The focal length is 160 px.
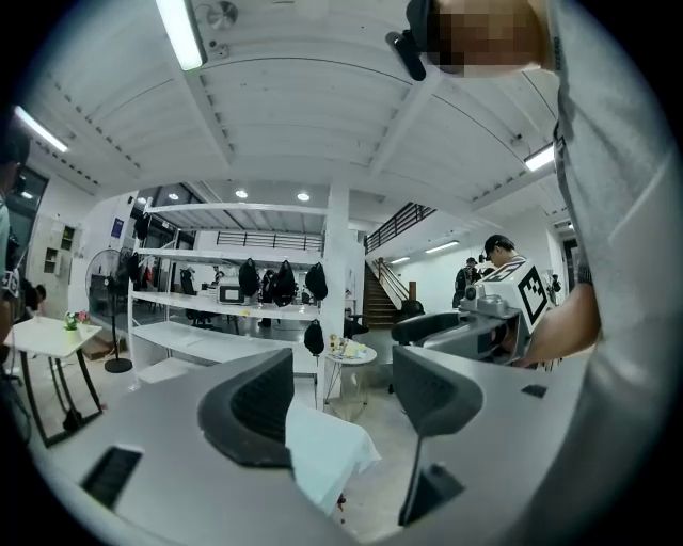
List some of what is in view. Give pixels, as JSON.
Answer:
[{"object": "table", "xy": [319, 452]}]

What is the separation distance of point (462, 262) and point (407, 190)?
2.854 meters

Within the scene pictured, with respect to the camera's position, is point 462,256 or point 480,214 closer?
point 480,214

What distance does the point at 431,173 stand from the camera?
6.068 ft

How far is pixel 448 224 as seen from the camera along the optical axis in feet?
11.183

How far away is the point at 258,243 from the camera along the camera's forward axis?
5.933 meters

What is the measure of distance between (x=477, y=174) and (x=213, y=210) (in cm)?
318.7

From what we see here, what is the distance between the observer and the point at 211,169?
1.590 metres

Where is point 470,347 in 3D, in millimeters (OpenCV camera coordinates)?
(120, 71, 119)

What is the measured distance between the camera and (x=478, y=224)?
3023 mm

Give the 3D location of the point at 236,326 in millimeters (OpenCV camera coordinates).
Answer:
(-1639, 860, 2177)

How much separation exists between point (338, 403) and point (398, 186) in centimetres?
280.8

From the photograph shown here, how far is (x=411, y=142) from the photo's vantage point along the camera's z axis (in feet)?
4.644

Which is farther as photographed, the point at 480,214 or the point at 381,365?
the point at 480,214

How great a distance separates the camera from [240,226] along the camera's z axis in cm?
158.6

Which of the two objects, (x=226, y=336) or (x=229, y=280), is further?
(x=226, y=336)

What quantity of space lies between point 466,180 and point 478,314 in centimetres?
273.9

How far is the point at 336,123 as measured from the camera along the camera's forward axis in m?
1.287
